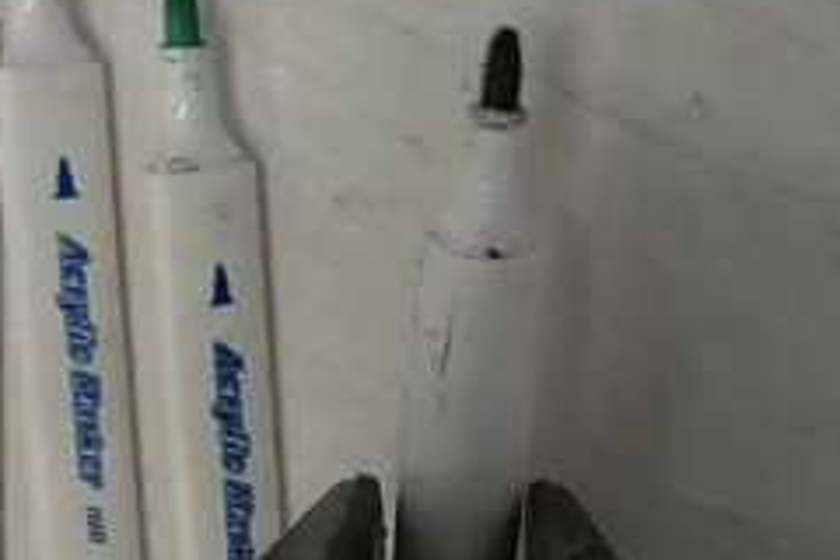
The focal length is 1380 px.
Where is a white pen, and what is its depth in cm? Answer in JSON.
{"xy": [54, 106], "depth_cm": 15.8}
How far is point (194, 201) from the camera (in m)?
0.151
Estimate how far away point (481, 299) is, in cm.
13.0
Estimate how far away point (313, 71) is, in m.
0.150
